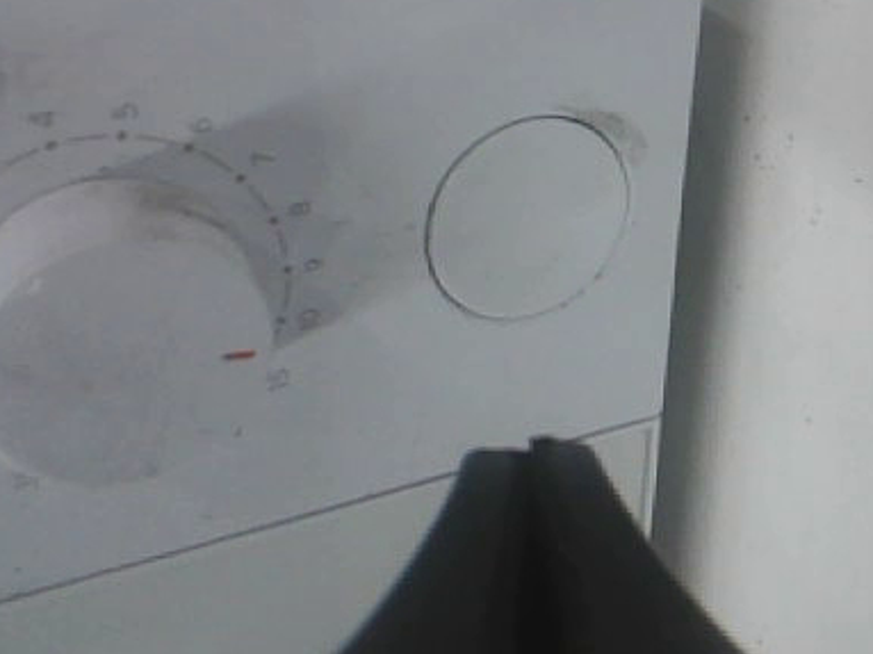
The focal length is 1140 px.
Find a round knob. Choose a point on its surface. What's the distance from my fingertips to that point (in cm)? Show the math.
Where the fingertips would meet: at (524, 529), depth ≈ 12.0 cm
Round knob: at (119, 333), depth ≈ 14.0 cm
Forward = object depth - fingertip depth = 14.0 - 12.0 = 2.0 cm
Right of the fingertips ≈ -5.0 cm
Down from the fingertips ≈ -1.9 cm
Distance = √(forward² + right² + down²) = √(2.0² + (-5.0)² + (-1.9)²) = 5.7 cm
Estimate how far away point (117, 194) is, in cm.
14.5
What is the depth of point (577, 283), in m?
0.187
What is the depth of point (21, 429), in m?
0.141
